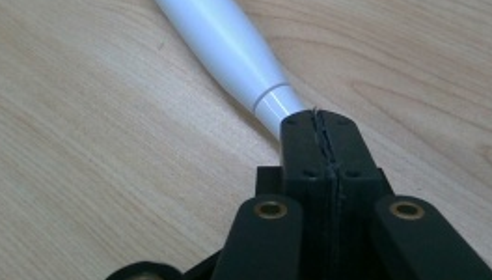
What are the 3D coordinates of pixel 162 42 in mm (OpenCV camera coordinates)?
(-35, -42, 173)

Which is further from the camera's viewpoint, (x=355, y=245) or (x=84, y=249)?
(x=84, y=249)

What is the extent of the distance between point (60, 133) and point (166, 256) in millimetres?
68

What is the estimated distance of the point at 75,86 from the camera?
17.4 cm

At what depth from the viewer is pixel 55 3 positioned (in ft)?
0.637

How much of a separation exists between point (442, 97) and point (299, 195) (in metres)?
0.091

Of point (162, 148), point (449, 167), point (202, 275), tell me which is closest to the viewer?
point (202, 275)

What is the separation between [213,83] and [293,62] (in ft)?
0.107

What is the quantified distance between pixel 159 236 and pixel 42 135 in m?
0.067

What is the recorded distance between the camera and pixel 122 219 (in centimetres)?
14.9

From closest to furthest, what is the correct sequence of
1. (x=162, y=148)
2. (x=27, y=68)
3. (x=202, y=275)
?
(x=202, y=275) < (x=162, y=148) < (x=27, y=68)

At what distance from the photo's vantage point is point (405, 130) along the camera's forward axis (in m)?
0.140

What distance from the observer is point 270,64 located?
0.141m

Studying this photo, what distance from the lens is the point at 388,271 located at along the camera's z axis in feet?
0.203

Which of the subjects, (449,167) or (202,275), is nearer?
(202,275)

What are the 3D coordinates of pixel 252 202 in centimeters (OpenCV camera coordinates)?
(0.1, 1.1, 7.4)

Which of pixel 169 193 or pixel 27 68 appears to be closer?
pixel 169 193

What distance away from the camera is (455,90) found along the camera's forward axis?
0.140 metres

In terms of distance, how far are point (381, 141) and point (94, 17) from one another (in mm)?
137

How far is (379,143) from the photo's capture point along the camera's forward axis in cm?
14.0

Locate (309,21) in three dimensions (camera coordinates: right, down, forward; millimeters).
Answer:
(27, -49, 163)

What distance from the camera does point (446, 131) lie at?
136 millimetres
